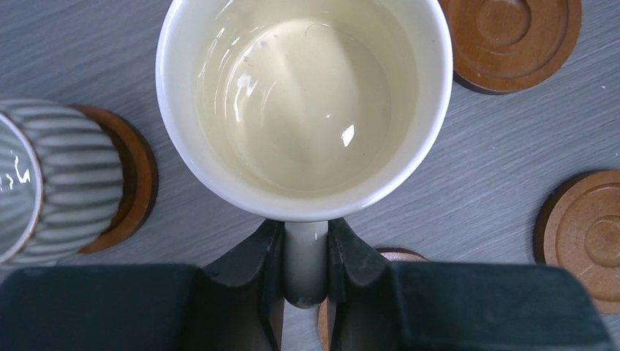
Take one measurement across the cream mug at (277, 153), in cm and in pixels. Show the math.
Physical size ≈ 7.5 cm
Edge pixels: (180, 153), (426, 153)
Apparent size = 426 - 180 = 246 px
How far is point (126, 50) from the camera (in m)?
0.236
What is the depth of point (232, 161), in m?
0.119
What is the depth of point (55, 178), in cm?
16.0
